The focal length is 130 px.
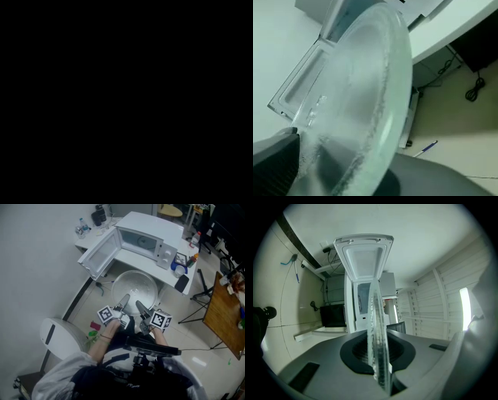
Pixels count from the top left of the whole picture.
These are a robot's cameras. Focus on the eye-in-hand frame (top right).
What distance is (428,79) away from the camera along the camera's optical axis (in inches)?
55.21

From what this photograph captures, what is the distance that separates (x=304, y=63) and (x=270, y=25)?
2.947 feet

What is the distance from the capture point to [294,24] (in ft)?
3.10

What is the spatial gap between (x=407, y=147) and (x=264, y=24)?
170.8 centimetres

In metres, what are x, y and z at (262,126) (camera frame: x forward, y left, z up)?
(0.709, 0.745, -0.245)

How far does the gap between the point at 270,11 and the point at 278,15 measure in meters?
0.10

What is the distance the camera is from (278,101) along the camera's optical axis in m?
0.38

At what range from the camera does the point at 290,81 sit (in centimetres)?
41.0

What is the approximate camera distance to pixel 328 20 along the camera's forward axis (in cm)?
42.1

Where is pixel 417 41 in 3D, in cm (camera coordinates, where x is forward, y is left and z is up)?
(33.4, -11.2, 13.2)

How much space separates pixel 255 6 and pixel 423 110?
196.1 cm

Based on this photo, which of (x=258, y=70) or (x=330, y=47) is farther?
(x=258, y=70)

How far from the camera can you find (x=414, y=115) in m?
1.37

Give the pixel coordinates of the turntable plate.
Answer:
(357, 112)

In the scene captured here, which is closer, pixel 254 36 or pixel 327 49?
pixel 327 49

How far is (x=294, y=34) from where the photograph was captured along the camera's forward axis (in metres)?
0.94

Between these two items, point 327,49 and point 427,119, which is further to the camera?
point 427,119

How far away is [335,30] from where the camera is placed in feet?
1.83
